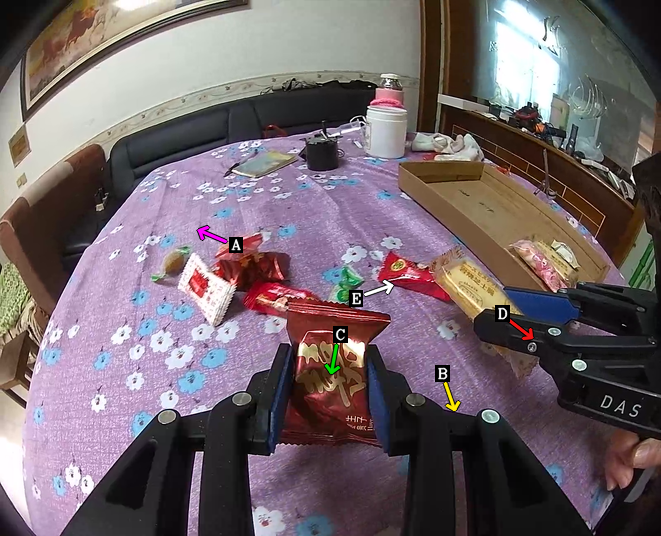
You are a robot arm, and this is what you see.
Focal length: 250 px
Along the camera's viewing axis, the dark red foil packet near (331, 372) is 0.10 m out.
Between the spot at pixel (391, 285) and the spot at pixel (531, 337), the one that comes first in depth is the spot at pixel (531, 337).
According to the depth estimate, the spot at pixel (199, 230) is 0.30 m from the camera.
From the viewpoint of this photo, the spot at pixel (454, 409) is 0.14 m away.
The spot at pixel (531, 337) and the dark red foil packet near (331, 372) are 0.10 m apart.
